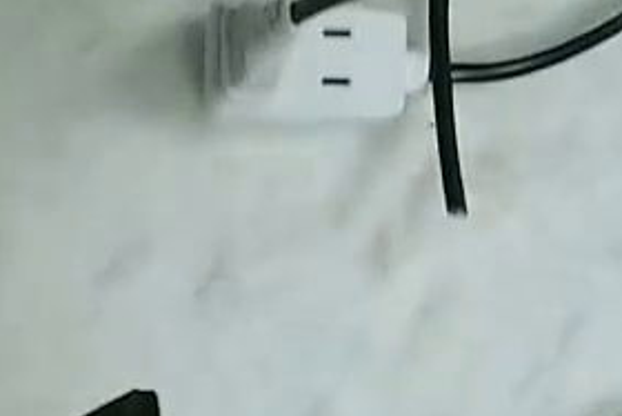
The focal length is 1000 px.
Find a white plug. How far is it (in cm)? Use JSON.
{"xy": [336, 67], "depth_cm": 23.8}
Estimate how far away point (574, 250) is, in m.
0.258
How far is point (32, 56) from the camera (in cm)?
25.4
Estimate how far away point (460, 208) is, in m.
0.255
